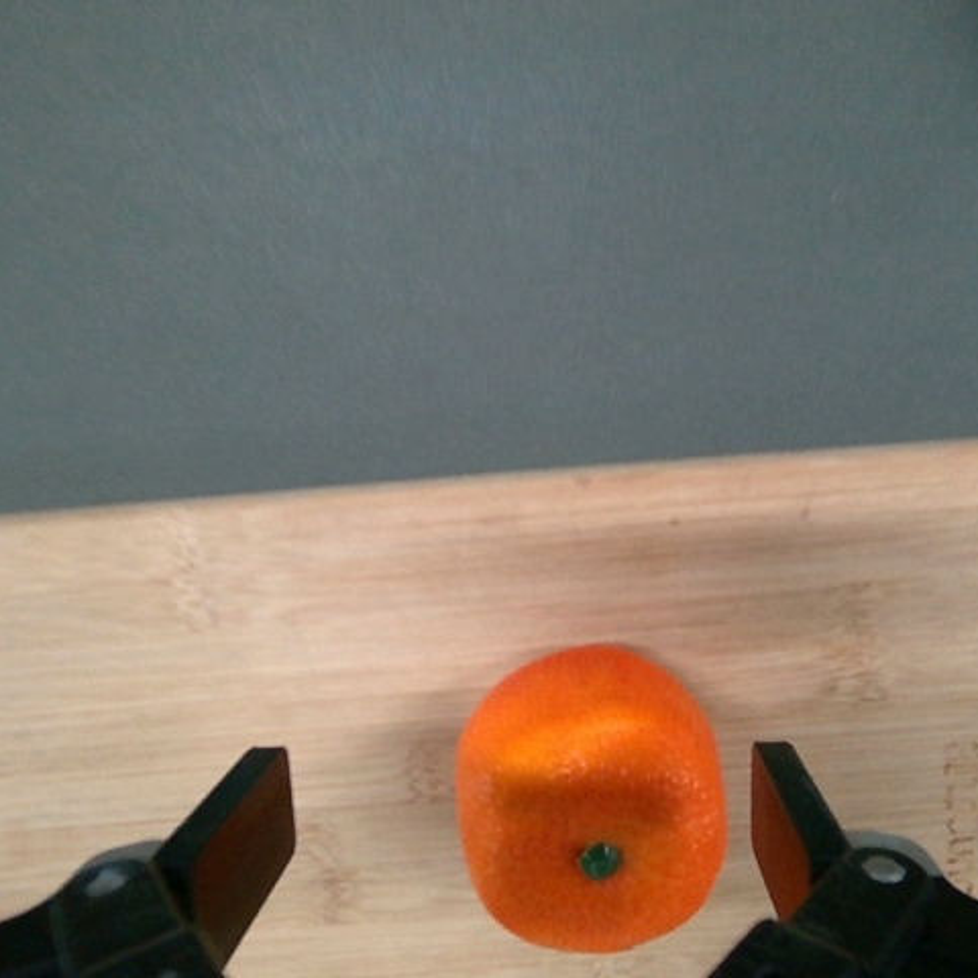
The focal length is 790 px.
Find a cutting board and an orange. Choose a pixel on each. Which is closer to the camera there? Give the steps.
Cutting board: at (846, 602), depth ≈ 21.6 cm
Orange: at (589, 775), depth ≈ 17.3 cm
Depths: 17.3 < 21.6
Closer: orange
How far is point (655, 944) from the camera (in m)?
0.235
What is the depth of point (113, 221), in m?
0.213
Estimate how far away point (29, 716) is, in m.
0.223
